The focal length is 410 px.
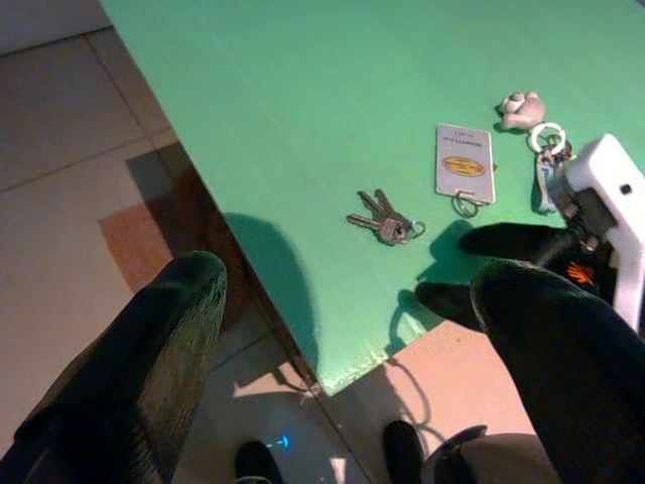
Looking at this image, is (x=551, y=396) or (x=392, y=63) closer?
(x=551, y=396)

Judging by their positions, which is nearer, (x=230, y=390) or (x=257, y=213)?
(x=257, y=213)

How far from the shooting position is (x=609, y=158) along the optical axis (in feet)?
0.59

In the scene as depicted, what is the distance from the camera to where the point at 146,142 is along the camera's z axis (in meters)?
0.90

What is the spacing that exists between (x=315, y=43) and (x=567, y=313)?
1.255ft

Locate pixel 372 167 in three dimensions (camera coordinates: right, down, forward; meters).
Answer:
(0.037, -0.062, 0.333)

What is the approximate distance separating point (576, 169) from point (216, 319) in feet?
0.57

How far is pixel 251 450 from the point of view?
69.0 cm

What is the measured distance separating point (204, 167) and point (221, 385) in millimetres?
538

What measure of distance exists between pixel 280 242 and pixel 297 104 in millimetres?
134

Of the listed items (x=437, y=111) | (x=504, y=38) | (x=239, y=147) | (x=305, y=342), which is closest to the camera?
(x=305, y=342)

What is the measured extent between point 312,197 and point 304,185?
0.040 ft

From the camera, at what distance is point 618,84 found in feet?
1.47

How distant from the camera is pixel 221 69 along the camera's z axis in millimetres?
354

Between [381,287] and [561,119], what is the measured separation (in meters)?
0.27

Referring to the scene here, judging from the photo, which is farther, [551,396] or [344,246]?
[344,246]

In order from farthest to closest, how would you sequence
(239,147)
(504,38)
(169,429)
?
(504,38) > (239,147) > (169,429)

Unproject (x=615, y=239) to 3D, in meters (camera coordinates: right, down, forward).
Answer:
(0.126, -0.002, 0.177)

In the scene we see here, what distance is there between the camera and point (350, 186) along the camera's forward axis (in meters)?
0.32

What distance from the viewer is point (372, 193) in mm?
322

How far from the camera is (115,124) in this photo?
90.5cm

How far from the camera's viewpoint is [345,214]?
0.31 m

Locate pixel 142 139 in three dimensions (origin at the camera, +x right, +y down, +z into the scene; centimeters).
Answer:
(-41.2, -23.3, 90.2)
